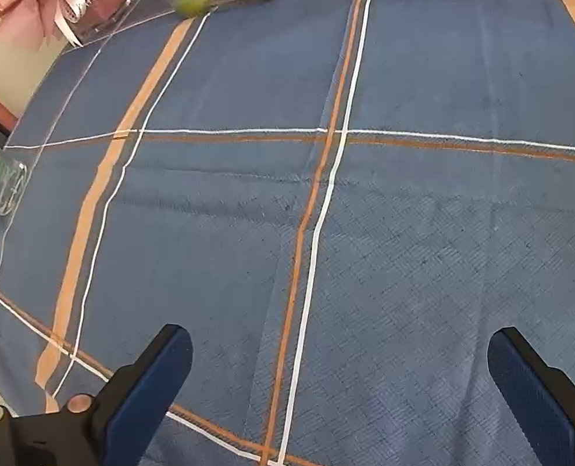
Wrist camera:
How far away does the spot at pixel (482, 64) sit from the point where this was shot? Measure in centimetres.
21.0 cm.

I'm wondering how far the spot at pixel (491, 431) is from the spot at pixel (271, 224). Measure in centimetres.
17.5 cm.

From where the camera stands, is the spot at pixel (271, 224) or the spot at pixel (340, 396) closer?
The spot at pixel (340, 396).

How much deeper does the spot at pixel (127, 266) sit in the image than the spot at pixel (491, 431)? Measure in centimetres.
12.1 cm.

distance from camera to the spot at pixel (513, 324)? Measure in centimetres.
15.2 cm.

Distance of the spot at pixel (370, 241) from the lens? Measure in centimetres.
19.7 cm.

